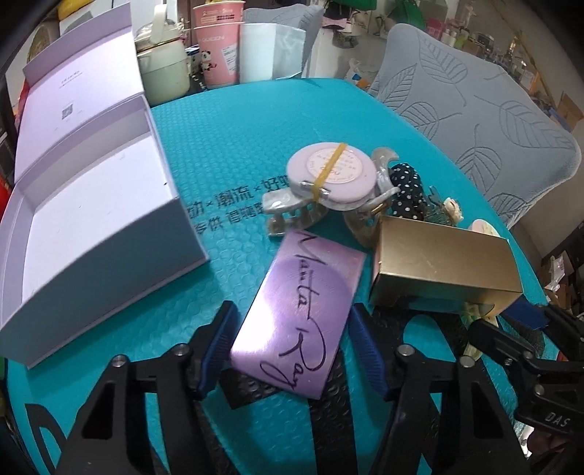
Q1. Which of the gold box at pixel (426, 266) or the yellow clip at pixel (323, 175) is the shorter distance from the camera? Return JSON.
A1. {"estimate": "gold box"}

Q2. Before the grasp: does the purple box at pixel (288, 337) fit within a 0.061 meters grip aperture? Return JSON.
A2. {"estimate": true}

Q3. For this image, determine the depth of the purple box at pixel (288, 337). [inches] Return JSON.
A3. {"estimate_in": 4.1}

